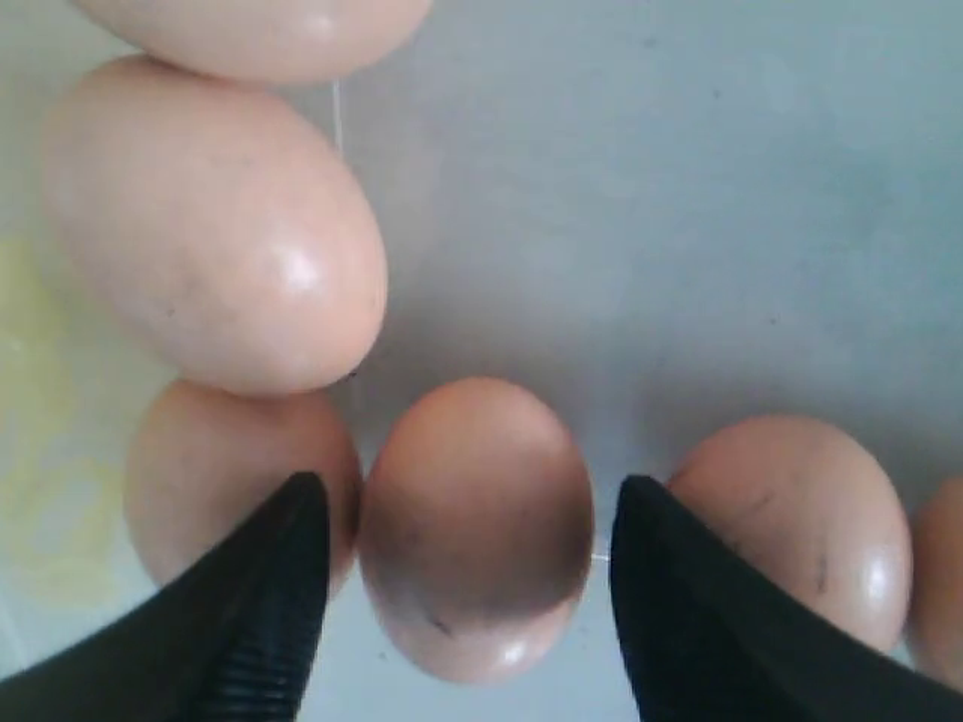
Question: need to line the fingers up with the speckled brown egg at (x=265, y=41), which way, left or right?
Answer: Hmm, left.

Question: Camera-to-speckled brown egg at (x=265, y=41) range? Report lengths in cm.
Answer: About 9.8 centimeters from the camera.

